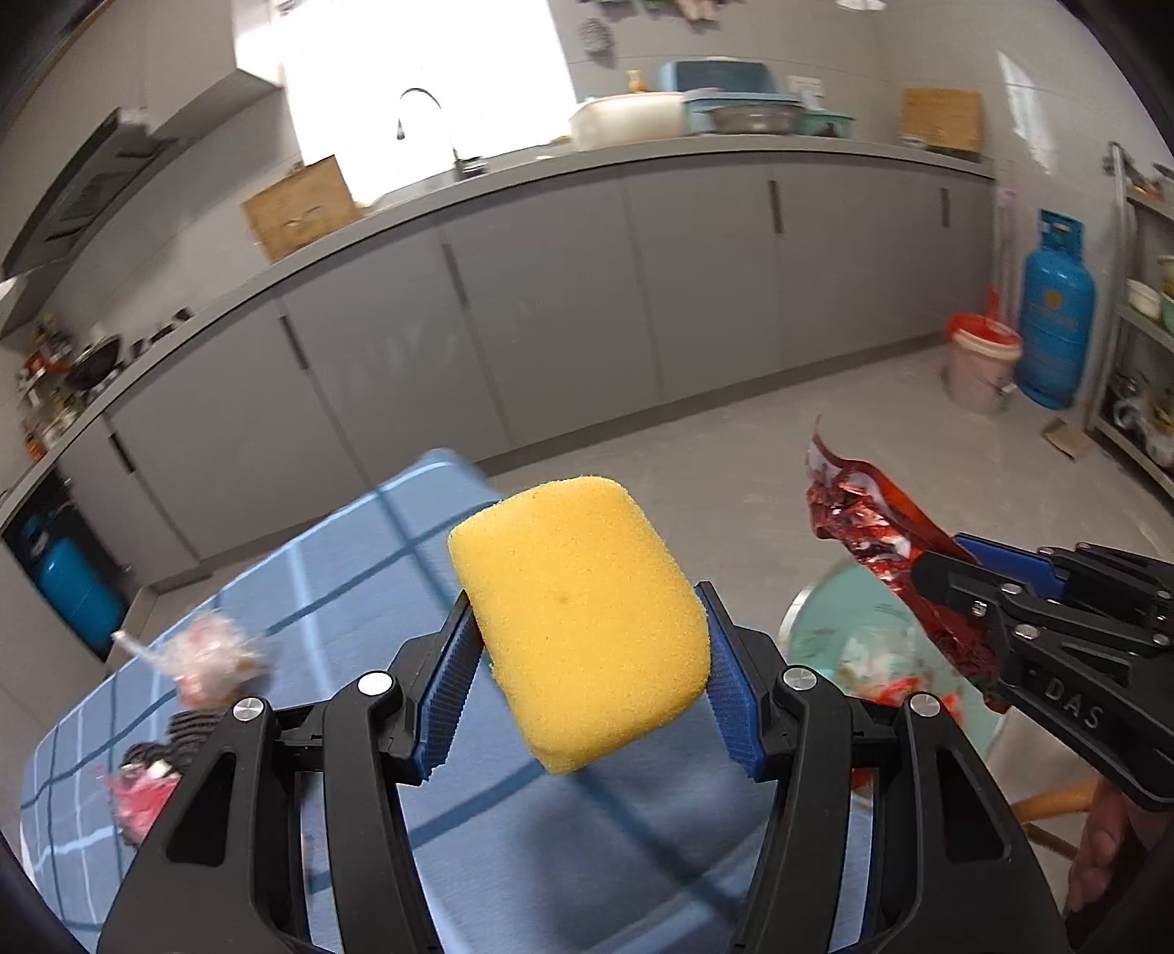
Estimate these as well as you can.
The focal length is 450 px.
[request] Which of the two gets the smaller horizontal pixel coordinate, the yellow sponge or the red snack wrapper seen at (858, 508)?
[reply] the yellow sponge
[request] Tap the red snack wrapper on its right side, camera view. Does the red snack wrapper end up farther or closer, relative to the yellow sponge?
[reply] closer
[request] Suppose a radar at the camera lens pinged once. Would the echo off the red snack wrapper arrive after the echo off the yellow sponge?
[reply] yes
